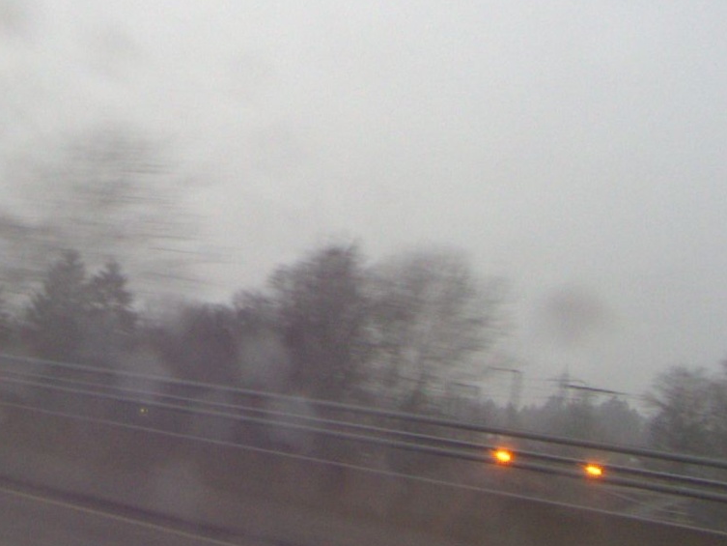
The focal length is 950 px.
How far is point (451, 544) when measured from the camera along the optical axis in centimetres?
827

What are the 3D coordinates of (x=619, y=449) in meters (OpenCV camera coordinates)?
(2.43, 1.67, 9.86)

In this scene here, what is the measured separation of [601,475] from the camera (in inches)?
320

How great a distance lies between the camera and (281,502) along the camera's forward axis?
8.86m

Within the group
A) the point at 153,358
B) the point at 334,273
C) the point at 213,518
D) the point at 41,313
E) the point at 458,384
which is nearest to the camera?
the point at 213,518

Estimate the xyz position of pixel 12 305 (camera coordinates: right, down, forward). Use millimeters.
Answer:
(-6660, 552, 17313)

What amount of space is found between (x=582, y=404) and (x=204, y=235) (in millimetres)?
34174

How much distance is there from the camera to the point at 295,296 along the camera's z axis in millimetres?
60897

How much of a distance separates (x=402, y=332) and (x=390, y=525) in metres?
41.4

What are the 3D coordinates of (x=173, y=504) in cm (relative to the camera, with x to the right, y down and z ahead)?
(-185, 218, 907)

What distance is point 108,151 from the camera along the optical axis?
18.8 meters

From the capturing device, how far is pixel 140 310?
2164 cm

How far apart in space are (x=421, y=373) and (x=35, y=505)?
42670 mm

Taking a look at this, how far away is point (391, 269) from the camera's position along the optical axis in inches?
2042

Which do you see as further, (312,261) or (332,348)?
(312,261)

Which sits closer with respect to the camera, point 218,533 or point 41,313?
point 218,533

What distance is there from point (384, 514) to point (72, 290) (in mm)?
12513

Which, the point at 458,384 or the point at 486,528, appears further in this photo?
the point at 458,384

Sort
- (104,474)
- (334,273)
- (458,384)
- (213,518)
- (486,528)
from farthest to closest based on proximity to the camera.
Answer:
(334,273)
(458,384)
(104,474)
(213,518)
(486,528)

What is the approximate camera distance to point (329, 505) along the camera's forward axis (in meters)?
8.69

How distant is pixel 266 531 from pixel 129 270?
11368 millimetres

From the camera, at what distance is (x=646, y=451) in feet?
26.9

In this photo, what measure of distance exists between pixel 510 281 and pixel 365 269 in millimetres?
8800
